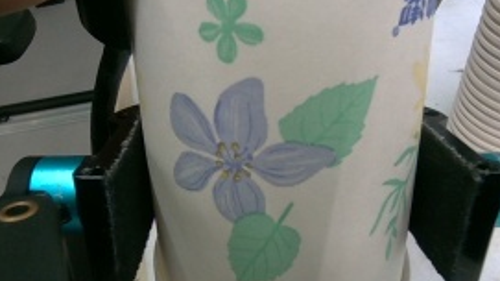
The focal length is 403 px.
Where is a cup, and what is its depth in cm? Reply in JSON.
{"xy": [266, 71], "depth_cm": 6.4}
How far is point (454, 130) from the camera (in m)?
0.253
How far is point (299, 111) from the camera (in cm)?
6.7
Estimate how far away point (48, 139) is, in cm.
131.3
